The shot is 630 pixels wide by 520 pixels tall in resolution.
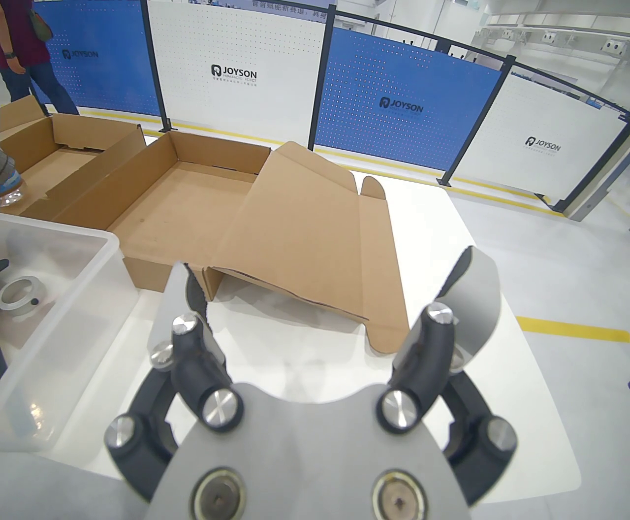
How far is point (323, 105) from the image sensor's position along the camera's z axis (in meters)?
2.116

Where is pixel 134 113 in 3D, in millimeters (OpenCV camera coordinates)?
(-1834, -1395, 2272)

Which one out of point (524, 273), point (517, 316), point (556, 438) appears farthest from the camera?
point (524, 273)

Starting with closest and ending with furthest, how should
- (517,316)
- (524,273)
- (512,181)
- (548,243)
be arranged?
(517,316)
(524,273)
(548,243)
(512,181)

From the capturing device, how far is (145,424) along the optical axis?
0.063 meters

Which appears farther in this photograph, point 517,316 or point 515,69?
point 515,69

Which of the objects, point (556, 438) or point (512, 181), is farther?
point (512, 181)

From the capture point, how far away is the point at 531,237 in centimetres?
200.5

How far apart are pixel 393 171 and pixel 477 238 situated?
1.025 m

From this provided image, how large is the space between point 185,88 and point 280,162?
94.53 inches

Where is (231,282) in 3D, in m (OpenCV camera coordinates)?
(-0.115, 0.045, 0.324)

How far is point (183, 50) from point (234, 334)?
261.6cm

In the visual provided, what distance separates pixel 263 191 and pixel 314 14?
223.0 centimetres

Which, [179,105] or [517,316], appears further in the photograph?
[179,105]

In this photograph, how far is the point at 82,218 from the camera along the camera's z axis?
1.008 ft

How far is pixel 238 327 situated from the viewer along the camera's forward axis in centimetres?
28.5

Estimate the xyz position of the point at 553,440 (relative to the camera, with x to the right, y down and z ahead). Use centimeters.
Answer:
(28.1, 22.4, 24.3)

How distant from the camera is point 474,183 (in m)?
2.518

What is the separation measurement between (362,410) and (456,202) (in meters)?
2.576

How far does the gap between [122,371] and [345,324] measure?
0.255 metres

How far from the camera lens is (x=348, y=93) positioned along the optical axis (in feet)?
6.656

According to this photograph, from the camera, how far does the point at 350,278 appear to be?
332 millimetres

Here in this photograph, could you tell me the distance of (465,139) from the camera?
218.9cm
